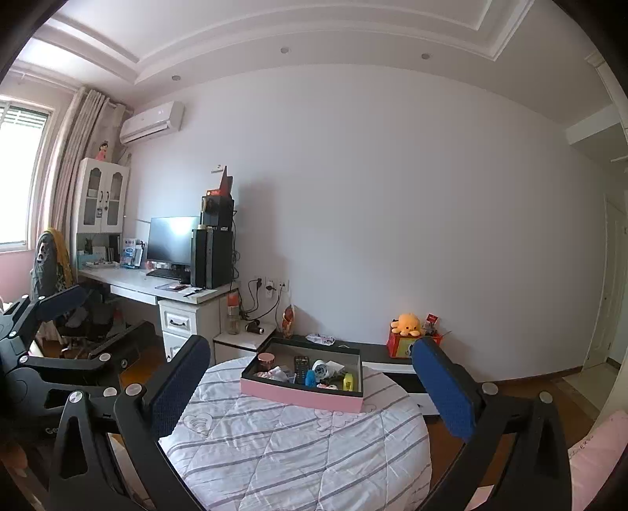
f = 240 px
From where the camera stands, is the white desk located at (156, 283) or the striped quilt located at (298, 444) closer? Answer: the striped quilt
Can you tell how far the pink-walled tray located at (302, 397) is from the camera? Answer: 0.48 m
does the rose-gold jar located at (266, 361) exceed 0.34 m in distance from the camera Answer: yep
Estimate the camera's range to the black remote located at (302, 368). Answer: 0.62 m
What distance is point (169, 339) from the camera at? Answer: 1.25 m
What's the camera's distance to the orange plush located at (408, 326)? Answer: 1.35 m
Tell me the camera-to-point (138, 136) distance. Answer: 1.71 m
